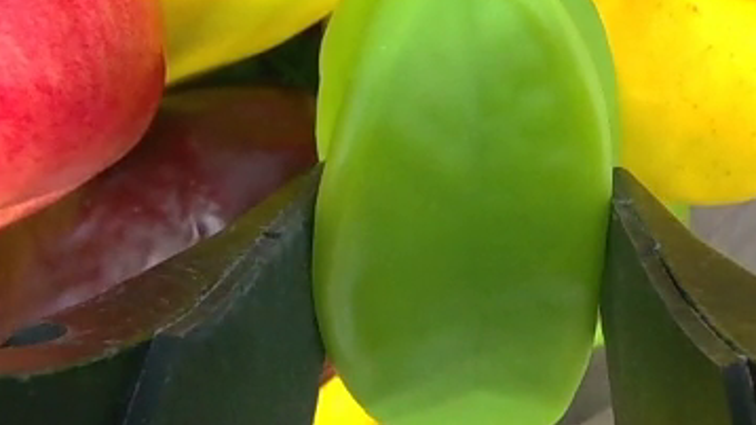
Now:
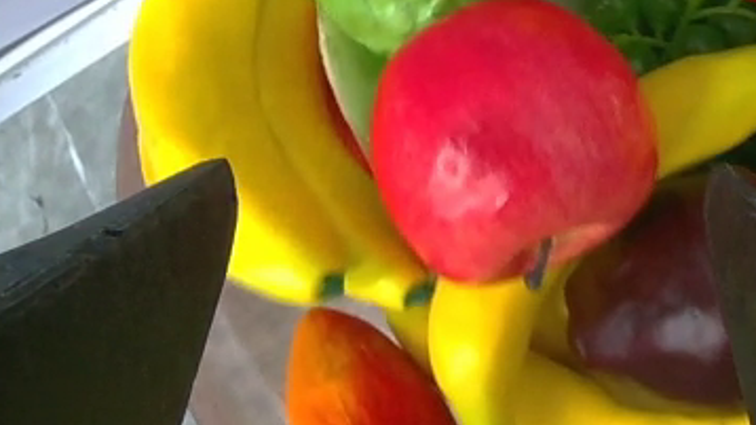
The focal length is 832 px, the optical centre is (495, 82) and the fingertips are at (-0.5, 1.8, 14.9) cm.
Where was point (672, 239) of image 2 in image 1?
[162, 192]
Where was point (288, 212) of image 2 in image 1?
out of view
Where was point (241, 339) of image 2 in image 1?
out of view
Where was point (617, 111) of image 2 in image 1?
out of view
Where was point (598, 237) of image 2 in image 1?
[47, 200]
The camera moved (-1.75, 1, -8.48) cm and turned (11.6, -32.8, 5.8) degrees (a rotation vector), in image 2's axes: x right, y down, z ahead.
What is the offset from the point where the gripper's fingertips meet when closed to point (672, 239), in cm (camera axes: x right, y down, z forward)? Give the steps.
Match in image 1: (162, 192)
Lens distortion: small
With the camera's turn undone = (162, 192) rotated by (-11.6, 32.8, -5.8) degrees = (675, 373)
Parallax in y = 373 - 239 = 134 px
Pixels from centre = 373 - 82 = 291 px
Depth = (focal length × move down - pixels from centre × move ahead) / parallax = (832 × 1 - 291 × (-8.48)) / 134 = (832 - (-2467.68)) / 134 = 3299.68 / 134 = 24.6 cm
Right of the camera = (x - centre x) × depth / focal length = (672 - 495) × 24.6 / 832 = 5.2 cm
Down from the camera = (y - centre y) × depth / focal length = (239 - 82) × 24.6 / 832 = 4.6 cm
Offset = (right, down, depth) - fingertips = (5.2, 4.6, 24.6) - (-0.5, 1.8, 14.9) = (5.7, 2.8, 9.7) cm
Would the fingertips close on that exact spot? no
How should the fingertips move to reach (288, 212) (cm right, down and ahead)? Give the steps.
Match in image 1: out of view, so can't triangulate
Depth by eye ≈ 22.7 cm
Right of the camera = (x - centre x) × depth / focal length = (288 - 495) × 22.7 / 832 = -5.6 cm
Down from the camera = (y - centre y) × depth / focal length = (212 - 82) × 22.7 / 832 = 3.5 cm
Offset = (right, down, depth) - fingertips = (-5.6, 3.5, 22.7) - (-0.5, 1.8, 14.9) = (-5.1, 1.7, 7.8) cm
Would the fingertips close on that exact spot? no
